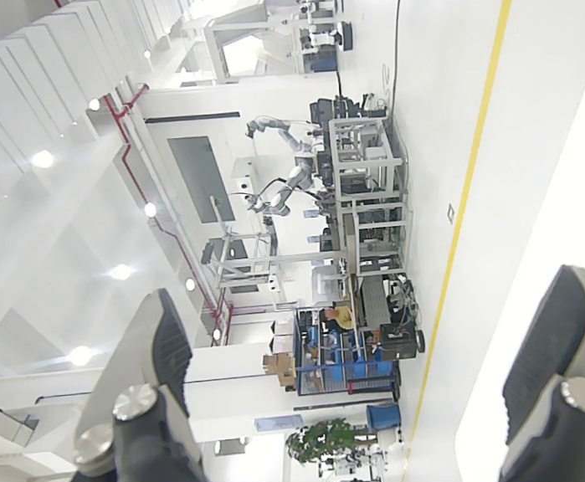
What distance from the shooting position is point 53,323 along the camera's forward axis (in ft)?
17.72

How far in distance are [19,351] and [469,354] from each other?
17.015ft

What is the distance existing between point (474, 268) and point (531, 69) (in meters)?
1.22

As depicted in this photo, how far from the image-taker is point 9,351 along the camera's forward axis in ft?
16.01

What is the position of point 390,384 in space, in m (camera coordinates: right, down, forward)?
(1.548, 2.243, 5.461)

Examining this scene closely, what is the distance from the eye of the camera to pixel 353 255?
4.52 meters

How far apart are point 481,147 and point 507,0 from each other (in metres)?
0.71

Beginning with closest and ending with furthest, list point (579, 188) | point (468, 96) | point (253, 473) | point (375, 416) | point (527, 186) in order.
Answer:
point (579, 188), point (527, 186), point (468, 96), point (375, 416), point (253, 473)

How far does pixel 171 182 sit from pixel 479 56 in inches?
245.37

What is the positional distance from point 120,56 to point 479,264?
5374 millimetres

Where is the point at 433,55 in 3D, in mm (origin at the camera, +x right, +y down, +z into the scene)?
(1098, -1408, 2800)

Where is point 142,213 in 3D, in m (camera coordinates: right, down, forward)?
(-2.537, -0.432, 7.104)

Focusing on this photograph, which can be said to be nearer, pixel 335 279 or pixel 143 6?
pixel 335 279

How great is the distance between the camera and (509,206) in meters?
1.77

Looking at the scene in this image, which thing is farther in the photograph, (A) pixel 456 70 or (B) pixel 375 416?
(B) pixel 375 416

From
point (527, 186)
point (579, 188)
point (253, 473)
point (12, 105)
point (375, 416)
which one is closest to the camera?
point (579, 188)

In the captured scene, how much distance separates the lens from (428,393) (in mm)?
3680

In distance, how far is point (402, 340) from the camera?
4001 millimetres

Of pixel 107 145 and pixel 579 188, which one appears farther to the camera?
pixel 107 145

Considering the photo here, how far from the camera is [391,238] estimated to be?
4.60 meters

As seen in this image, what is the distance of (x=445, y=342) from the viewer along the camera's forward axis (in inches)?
117.98

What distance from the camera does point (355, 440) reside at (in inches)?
221.51

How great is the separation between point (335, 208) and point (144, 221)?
4118mm
